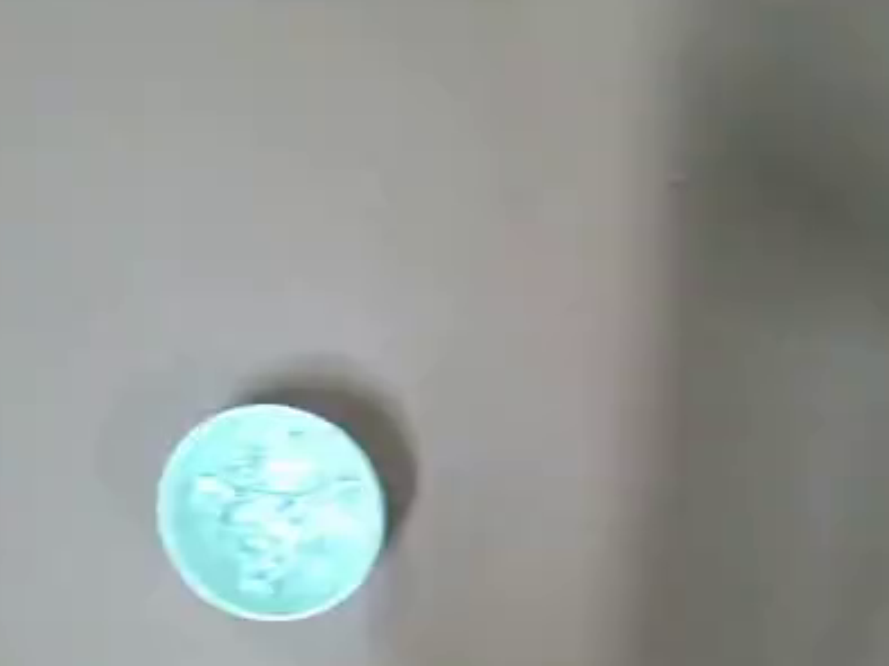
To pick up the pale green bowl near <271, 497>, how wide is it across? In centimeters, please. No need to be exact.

14 centimeters

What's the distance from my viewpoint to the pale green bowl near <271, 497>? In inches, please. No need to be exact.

22 inches

